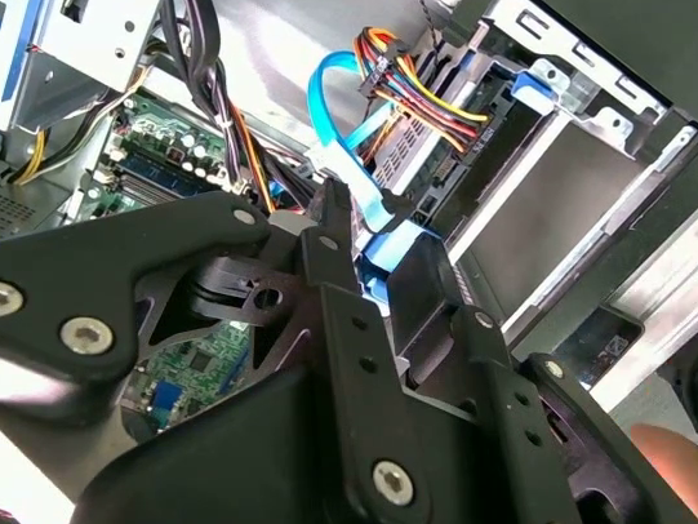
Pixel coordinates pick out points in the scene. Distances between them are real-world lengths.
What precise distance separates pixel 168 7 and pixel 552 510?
23.5 centimetres

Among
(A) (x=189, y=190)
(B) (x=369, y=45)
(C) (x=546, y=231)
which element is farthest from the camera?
(A) (x=189, y=190)

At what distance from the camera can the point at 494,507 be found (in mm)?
76

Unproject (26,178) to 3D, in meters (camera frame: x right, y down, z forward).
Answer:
(-0.217, -0.056, 0.338)

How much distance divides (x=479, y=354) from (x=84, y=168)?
1.119 ft

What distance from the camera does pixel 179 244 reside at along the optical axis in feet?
0.30

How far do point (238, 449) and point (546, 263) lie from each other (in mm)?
239

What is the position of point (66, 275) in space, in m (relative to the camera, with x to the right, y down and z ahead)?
(-0.040, 0.002, 0.072)

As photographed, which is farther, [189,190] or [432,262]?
[189,190]

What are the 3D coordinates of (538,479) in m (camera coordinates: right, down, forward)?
(0.029, 0.033, 0.077)

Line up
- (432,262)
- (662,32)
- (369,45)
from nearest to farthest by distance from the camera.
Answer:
(432,262)
(662,32)
(369,45)

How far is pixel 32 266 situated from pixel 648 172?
219 millimetres

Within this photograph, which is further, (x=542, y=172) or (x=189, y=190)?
(x=189, y=190)

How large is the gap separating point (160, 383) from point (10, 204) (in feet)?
0.64

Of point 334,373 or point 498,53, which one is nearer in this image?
point 334,373

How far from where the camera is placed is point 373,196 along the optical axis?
0.554 feet

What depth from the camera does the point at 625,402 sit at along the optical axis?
20.77 inches

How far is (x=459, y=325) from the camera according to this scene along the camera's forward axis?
11.9 centimetres

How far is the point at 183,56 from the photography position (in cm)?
25.2

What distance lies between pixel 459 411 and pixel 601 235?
15.9 cm

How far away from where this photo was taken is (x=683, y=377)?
1.581 feet

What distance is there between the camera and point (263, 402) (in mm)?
74

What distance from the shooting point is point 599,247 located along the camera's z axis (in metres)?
0.22
